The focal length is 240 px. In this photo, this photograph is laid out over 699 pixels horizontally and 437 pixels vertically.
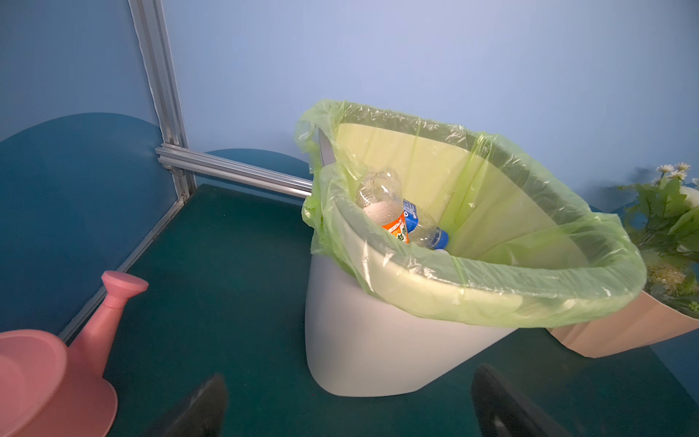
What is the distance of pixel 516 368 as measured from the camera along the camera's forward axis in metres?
0.457

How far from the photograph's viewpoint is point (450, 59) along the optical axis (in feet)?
1.329

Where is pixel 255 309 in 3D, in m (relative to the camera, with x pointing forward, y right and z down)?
(0.403, -0.145, 0.106)

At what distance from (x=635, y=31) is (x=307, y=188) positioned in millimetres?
571

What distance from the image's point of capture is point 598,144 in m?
0.478

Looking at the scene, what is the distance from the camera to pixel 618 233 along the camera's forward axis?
194 millimetres

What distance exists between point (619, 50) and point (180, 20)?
2.278 ft

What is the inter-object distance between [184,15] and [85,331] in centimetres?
44.1

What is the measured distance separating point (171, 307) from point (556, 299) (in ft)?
1.487

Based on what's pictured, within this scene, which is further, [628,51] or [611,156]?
[611,156]

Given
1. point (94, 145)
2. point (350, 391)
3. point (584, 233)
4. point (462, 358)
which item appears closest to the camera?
point (584, 233)

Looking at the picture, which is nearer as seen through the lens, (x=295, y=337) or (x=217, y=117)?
(x=295, y=337)

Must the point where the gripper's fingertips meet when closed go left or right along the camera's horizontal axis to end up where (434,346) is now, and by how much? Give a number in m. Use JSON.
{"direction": "right", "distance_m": 0.088}

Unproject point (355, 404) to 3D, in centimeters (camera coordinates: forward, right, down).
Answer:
(34.7, 1.6, 21.7)

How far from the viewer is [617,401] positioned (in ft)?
1.530

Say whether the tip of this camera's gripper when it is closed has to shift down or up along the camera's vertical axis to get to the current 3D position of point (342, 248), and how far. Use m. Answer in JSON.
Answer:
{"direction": "up", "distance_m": 0.046}

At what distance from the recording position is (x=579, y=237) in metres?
0.216

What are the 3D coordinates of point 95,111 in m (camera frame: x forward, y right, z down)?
(0.351, -0.356, -0.173)

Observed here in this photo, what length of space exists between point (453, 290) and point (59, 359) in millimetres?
319

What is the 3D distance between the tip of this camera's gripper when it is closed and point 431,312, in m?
0.064

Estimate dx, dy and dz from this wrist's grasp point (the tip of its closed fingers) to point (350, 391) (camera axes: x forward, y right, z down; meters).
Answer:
(0.229, 0.009, 0.135)

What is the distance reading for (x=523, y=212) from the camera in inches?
10.51

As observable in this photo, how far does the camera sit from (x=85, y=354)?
0.245 meters

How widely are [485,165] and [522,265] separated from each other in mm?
129

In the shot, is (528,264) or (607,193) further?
(607,193)

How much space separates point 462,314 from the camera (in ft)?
0.441

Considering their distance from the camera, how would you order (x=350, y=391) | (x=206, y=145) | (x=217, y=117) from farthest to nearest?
(x=206, y=145) → (x=217, y=117) → (x=350, y=391)
